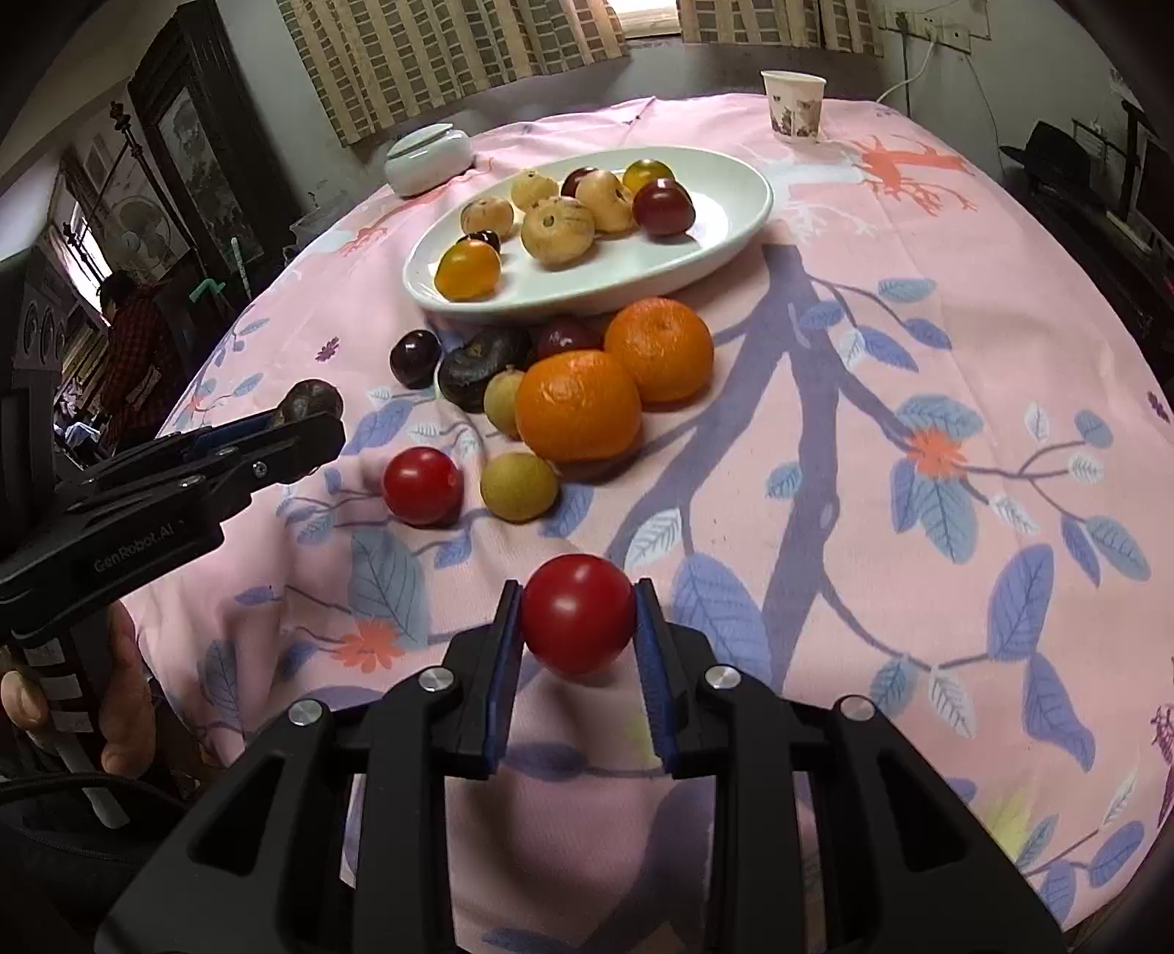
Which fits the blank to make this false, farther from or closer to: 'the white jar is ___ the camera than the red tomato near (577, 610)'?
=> closer to
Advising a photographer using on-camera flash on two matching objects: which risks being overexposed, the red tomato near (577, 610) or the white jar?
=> the red tomato
